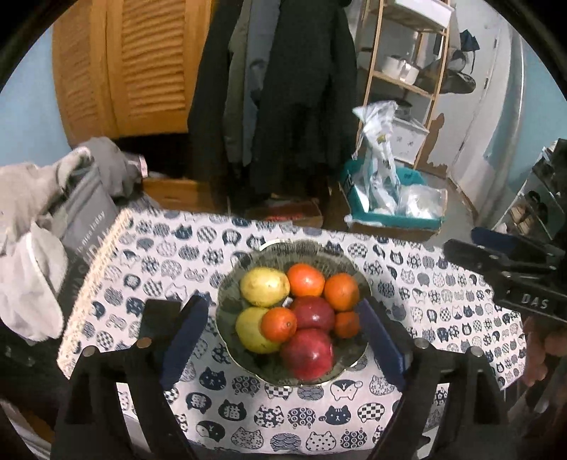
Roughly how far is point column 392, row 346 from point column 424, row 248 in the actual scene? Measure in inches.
18.6 inches
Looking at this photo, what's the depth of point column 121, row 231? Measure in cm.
38.8 centimeters
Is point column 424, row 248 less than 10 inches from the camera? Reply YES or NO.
NO
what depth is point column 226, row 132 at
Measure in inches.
20.4 inches
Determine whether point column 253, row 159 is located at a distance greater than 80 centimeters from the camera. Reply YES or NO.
NO
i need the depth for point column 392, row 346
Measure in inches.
2.9 inches
